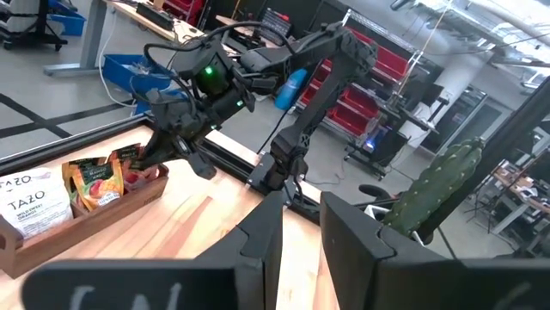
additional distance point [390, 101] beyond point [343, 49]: 3.4 m
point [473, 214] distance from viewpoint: 4.7 m
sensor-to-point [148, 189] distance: 0.5 m
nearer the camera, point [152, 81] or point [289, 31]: point [152, 81]
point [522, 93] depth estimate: 4.4 m
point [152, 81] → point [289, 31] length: 2.7 m
